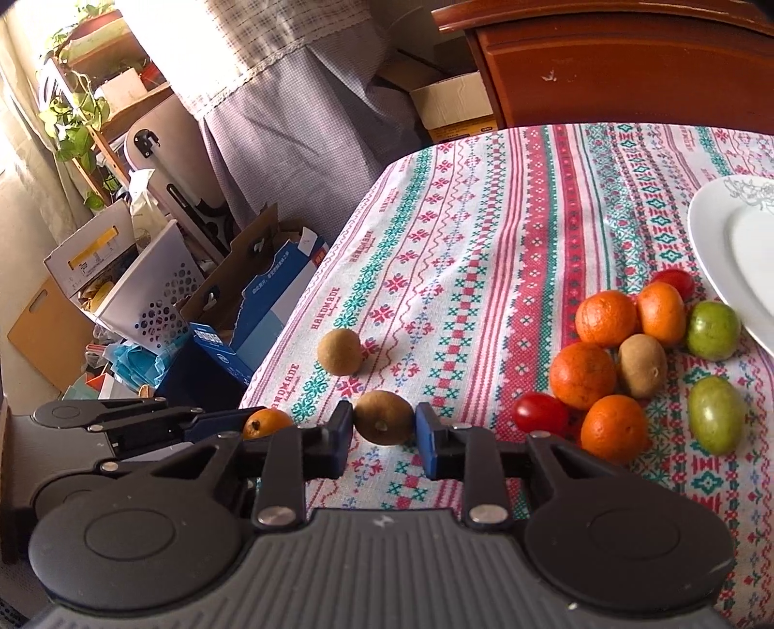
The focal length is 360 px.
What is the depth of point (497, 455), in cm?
7.9
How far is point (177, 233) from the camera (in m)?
0.561
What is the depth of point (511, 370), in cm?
17.4
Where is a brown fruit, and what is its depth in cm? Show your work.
Location: (383, 417)
Edges: (383, 390), (384, 446)
Apparent size = √((384 - 383)² + (446 - 390)²) = 56 px
Actual size ≈ 2.3 cm
Depth = focal length × actual size / apparent size = 360 × 2.3 / 56 = 14.8 cm
